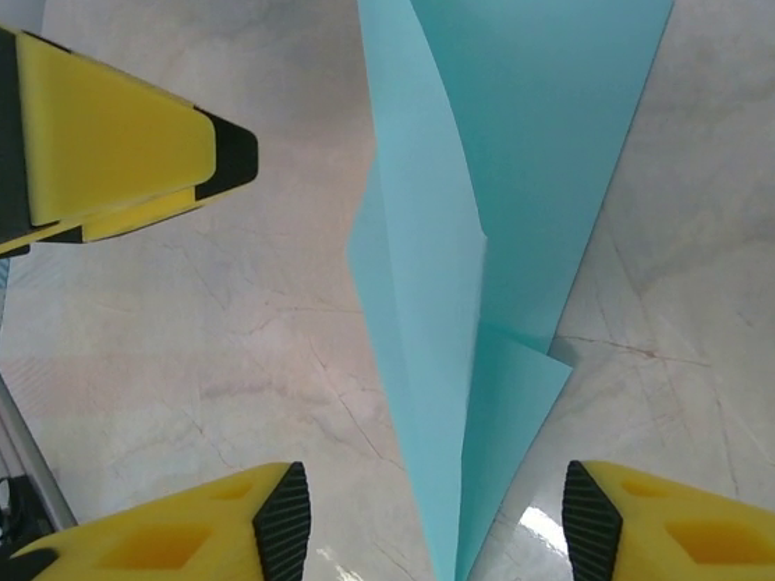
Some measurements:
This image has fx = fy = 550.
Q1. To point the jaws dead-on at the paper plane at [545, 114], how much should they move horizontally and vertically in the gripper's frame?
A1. 0.033 m to the right, then 0.046 m up

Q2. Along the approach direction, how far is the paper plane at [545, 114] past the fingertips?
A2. 0.099 m

